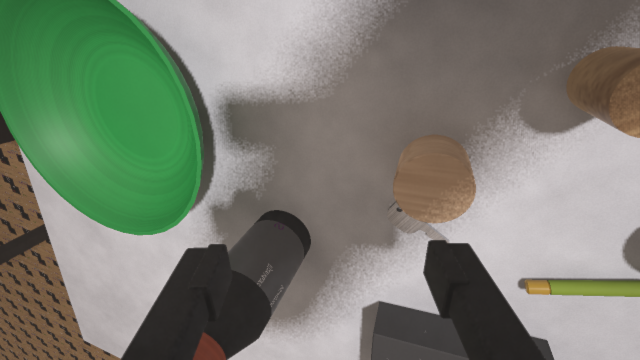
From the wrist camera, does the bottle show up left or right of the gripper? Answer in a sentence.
Compared with the jaws, the bottle is off to the left.
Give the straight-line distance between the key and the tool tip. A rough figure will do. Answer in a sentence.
The straight-line distance between the gripper tips and the key is 11 cm.
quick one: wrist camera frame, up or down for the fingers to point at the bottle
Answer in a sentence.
To face the bottle head-on, the arm should shift in its camera frame down.
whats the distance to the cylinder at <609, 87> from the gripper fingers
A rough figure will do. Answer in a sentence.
From the end effector fingertips to the cylinder at <609, 87> it is 12 cm.
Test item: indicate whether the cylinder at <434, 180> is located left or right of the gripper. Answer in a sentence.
Compared with the jaws, the cylinder at <434, 180> is off to the right.
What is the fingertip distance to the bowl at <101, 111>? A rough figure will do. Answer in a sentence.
The separation between the fingertips and the bowl measures 24 cm.
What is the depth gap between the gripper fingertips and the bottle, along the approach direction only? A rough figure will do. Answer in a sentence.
The fingertips would draw even with the bottle after a forward move of 4 cm.
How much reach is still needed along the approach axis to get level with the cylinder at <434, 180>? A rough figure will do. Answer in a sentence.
The gripper's remaining advance to be level with the cylinder at <434, 180> is 5 cm.
